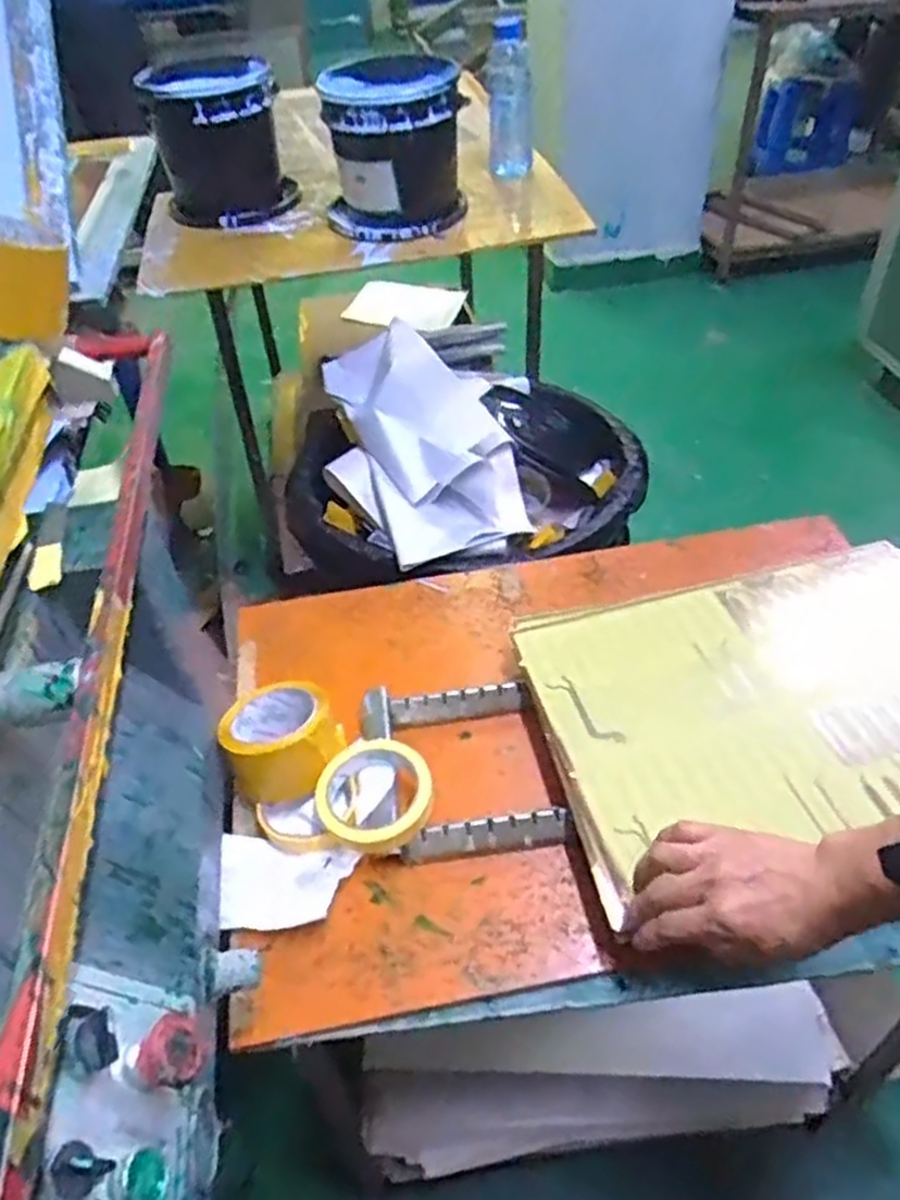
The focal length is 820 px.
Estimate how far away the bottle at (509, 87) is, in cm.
131.8
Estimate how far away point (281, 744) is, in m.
0.712
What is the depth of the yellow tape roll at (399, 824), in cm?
70.7
